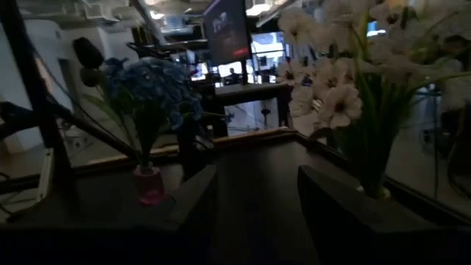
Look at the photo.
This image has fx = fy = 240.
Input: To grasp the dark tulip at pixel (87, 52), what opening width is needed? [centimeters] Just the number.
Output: 3.1
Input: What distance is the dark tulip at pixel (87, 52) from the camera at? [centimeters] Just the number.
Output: 36.0
